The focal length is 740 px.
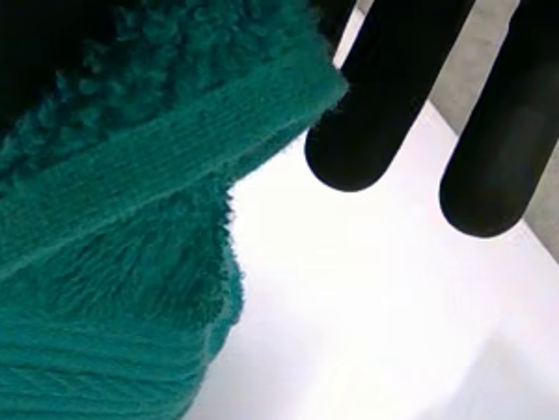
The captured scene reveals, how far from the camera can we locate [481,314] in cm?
48.4

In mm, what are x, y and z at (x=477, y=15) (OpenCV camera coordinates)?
(178, -174, 664)

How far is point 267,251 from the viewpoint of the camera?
0.37m

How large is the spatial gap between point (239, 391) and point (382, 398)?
8.8 cm

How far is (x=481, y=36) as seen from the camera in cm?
66.6

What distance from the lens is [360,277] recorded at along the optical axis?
40.8 centimetres

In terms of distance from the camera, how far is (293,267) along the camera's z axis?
0.37 meters

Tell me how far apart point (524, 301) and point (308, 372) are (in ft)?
0.93

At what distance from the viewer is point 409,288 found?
43.9 centimetres

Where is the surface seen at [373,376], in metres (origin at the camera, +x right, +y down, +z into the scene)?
(0.045, 0.080, 0.355)

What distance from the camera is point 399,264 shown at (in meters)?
0.45

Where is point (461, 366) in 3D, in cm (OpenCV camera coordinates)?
(10.2, 8.8, 41.9)

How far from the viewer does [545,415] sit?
1.476 feet

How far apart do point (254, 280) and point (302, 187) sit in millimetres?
106

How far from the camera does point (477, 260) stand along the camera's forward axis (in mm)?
541
